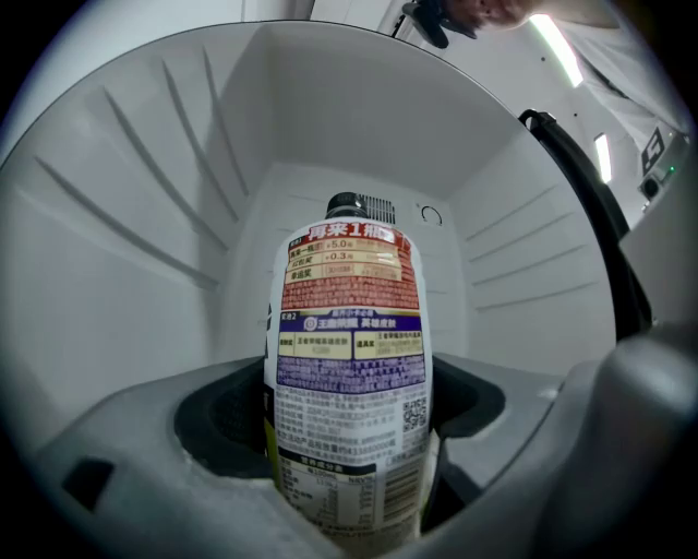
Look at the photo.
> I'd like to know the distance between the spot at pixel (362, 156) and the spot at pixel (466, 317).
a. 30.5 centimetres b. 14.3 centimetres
a. 30.5 centimetres
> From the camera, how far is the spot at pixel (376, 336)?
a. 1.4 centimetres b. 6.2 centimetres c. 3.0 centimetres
b. 6.2 centimetres
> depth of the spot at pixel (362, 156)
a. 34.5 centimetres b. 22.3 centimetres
b. 22.3 centimetres
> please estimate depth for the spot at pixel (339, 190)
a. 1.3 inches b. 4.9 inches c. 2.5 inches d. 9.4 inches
d. 9.4 inches
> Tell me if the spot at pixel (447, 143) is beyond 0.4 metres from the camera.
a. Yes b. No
b. No
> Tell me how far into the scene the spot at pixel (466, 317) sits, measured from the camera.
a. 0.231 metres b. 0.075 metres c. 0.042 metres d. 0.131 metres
a. 0.231 metres
